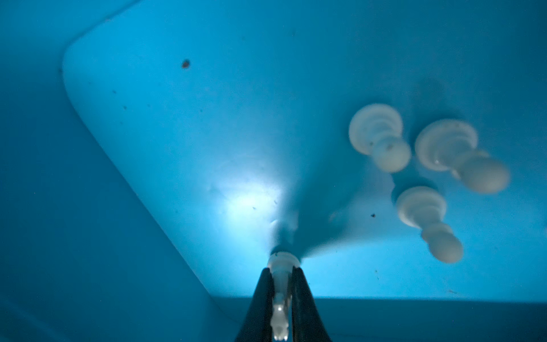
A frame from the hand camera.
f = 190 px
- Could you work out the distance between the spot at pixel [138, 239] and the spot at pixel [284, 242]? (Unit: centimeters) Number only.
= 7.4
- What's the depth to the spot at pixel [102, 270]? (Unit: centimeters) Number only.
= 8.1
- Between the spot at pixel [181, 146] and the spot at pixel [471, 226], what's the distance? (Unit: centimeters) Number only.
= 12.0
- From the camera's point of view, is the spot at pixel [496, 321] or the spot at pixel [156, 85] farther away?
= spot at pixel [496, 321]
